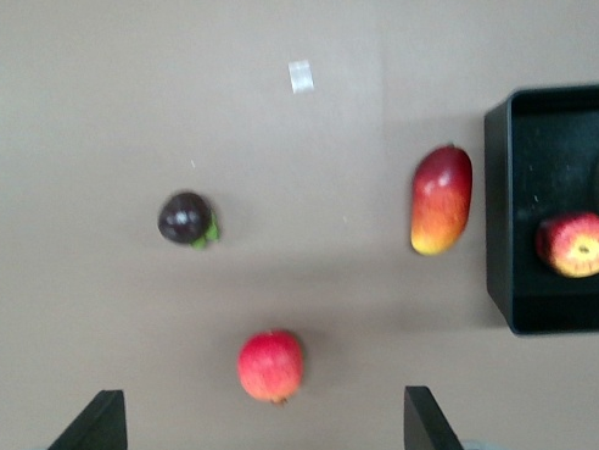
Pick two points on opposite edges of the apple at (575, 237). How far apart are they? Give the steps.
Physical span ≈ 6.8 cm
Edges: (575, 214), (575, 277)
Span in the image = 277 - 214 = 63 px
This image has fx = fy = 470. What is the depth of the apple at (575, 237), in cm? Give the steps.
Depth = focal length × physical span / span in the image = 470 × 6.8 / 63 = 50.7 cm
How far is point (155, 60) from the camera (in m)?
0.551
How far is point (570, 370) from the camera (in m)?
0.569
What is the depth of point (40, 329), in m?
0.613
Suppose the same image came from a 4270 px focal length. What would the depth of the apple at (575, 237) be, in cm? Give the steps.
Depth = focal length × physical span / span in the image = 4270 × 6.8 / 63 = 460.9 cm
